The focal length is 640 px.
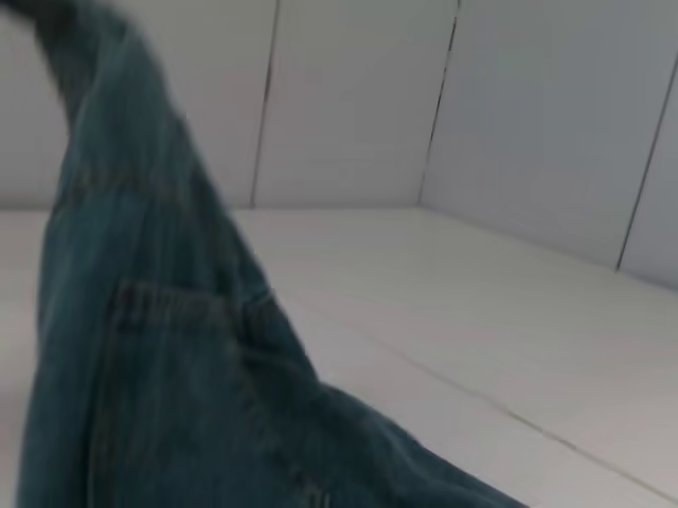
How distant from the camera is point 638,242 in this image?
90.1 cm

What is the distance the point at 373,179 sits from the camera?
39.38 inches

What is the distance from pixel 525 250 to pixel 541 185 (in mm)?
101

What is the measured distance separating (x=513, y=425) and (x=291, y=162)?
0.557 m

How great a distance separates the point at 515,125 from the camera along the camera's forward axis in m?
0.988

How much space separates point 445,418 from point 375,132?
634mm

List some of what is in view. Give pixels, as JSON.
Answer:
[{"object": "raised denim", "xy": [160, 319]}]

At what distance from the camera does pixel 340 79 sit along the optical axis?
88.3 centimetres

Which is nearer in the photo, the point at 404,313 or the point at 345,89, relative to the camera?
the point at 404,313

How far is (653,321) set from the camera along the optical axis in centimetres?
72.3

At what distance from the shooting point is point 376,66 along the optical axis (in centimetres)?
91.8

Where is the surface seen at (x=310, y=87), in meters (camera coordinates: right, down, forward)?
(-0.046, -0.223, 0.854)

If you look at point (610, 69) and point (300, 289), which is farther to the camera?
point (610, 69)

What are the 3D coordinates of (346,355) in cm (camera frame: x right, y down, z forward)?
(0.1, 7.4, 47.2)

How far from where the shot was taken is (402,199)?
1.067 meters

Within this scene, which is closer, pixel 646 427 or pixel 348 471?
pixel 348 471

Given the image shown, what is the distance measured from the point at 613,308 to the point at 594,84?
1.145 feet

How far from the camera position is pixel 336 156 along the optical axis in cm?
93.1
